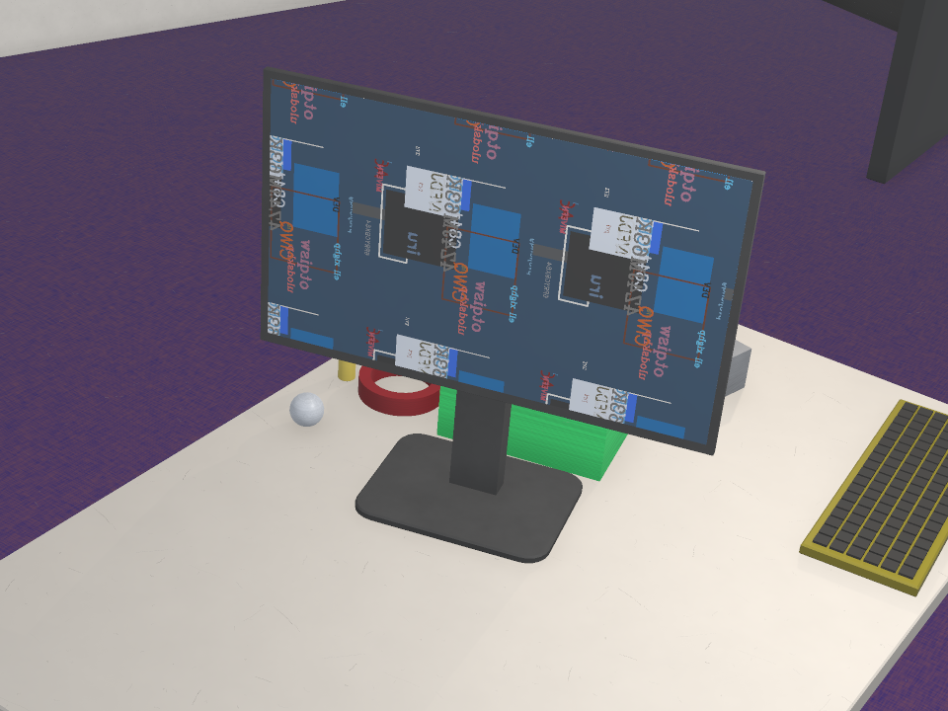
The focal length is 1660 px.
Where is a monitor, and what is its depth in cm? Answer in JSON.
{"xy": [500, 288], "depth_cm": 167.8}
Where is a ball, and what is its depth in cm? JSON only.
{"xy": [306, 409], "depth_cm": 189.6}
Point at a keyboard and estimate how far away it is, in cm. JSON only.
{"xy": [891, 504], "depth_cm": 184.6}
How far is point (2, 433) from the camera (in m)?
3.26
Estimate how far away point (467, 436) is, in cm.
179.2
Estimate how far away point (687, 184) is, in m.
1.55
